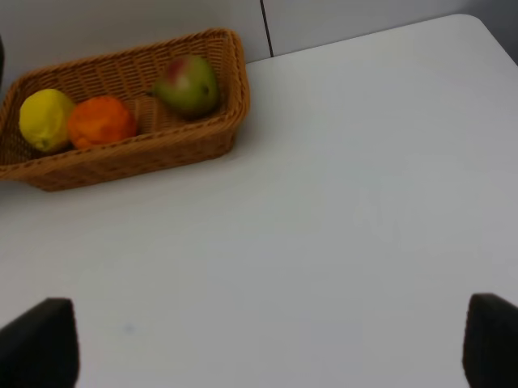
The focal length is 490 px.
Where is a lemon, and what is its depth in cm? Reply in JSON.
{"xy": [45, 111], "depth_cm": 55.9}
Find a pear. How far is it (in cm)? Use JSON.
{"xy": [186, 86], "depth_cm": 54.7}
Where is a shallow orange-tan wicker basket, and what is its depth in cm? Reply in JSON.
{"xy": [167, 141], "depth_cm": 49.4}
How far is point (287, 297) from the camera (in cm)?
42.1
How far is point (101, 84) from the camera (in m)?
0.64
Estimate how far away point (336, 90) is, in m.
0.59
